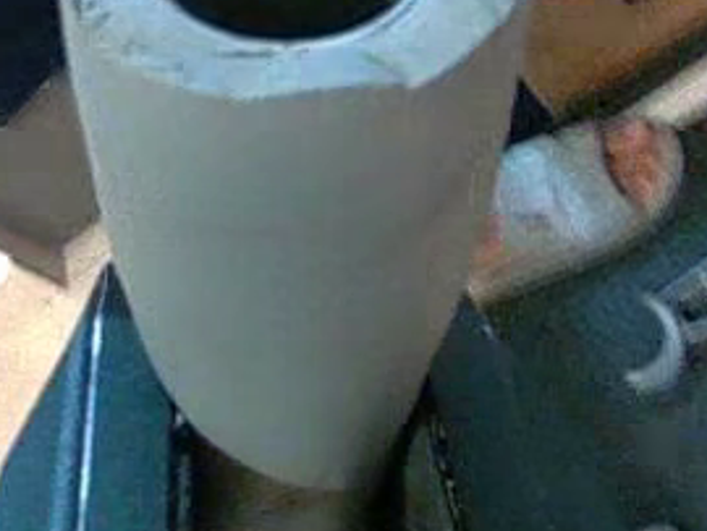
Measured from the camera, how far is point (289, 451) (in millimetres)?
76

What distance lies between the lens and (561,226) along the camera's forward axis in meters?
0.943

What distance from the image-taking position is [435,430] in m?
0.079

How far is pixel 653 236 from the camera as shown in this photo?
36.03 inches

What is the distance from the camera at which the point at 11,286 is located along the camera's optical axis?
1.306 meters

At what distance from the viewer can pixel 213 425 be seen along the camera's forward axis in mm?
75

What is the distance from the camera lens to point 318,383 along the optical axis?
0.068 m

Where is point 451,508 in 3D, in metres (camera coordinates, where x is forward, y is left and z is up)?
(0.076, -0.006, -0.016)

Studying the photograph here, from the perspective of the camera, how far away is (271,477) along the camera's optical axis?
79 millimetres

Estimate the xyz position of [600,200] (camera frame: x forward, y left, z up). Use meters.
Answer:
(0.941, -0.204, 0.059)

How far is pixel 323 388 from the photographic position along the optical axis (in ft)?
0.225
